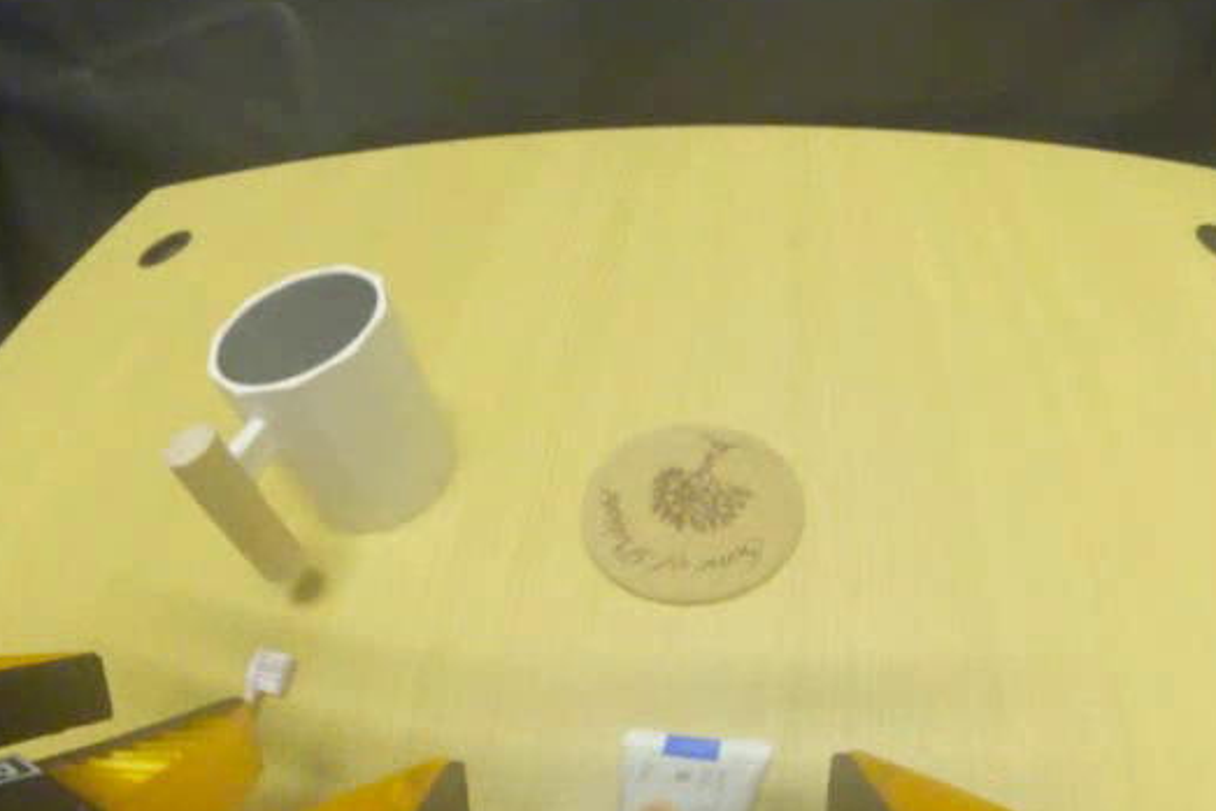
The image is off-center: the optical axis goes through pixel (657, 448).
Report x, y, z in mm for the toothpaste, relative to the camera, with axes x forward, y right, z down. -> (207, 9, 112)
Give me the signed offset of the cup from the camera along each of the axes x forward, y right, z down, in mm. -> (223, -111, -27)
